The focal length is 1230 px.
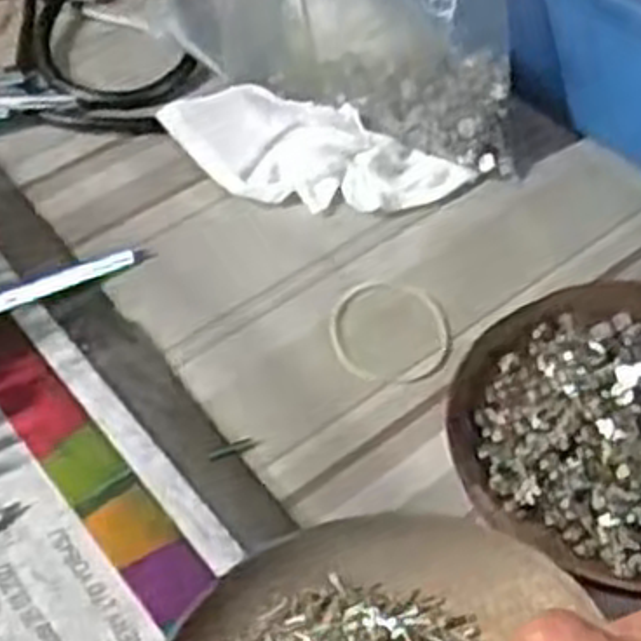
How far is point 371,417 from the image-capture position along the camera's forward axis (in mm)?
379

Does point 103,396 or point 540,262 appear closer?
point 103,396

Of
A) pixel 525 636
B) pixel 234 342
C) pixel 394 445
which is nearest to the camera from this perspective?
pixel 525 636

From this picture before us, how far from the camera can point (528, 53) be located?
0.475 metres

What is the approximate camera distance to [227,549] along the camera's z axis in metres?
0.347

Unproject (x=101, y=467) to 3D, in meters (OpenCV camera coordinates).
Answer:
(-0.065, 0.044, 0.372)

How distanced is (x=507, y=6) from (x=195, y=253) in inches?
5.91

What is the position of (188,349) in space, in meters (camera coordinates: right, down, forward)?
(-0.043, 0.009, 0.406)

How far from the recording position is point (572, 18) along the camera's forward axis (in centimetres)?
43.2

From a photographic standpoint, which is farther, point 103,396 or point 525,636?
point 103,396

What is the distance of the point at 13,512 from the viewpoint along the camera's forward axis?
14.19 inches

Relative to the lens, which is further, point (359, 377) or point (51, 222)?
point (51, 222)

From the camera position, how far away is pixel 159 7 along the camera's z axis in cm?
51.3

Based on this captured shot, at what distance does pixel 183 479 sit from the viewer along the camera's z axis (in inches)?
14.39

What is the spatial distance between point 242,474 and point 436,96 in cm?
17.3

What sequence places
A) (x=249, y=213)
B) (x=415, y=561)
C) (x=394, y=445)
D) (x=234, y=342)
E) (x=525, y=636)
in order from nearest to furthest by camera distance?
1. (x=525, y=636)
2. (x=415, y=561)
3. (x=394, y=445)
4. (x=234, y=342)
5. (x=249, y=213)

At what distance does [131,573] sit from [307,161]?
177 mm

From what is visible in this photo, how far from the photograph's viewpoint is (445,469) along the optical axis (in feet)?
1.154

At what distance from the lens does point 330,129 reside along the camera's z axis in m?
0.455

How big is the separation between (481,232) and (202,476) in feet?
0.466

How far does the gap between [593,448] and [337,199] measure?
148 mm

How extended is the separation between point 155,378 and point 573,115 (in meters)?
0.199

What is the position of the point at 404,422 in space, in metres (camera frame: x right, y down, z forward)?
(0.026, 0.031, 0.373)
